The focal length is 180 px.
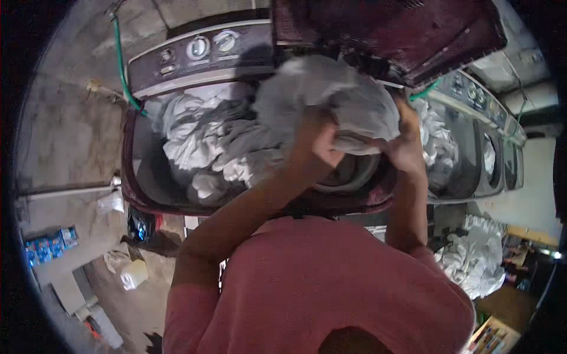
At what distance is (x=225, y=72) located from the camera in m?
0.395

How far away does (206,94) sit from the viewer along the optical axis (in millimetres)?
551

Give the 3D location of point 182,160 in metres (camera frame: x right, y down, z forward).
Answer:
(-0.356, -0.056, 0.515)

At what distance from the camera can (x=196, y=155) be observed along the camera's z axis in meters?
0.502

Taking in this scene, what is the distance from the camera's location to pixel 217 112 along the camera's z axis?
0.566m

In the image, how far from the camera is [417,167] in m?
0.215

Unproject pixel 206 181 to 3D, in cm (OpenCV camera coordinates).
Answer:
(-24.4, 1.3, 48.6)

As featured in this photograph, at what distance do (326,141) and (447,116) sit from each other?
0.827 meters

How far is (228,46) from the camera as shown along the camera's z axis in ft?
1.107

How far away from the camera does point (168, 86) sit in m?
0.388

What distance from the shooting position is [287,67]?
9.85 inches

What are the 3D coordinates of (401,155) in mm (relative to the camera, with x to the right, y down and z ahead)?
(142, -29, 201)

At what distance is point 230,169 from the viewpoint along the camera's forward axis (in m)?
0.501

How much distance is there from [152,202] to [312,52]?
0.627 metres
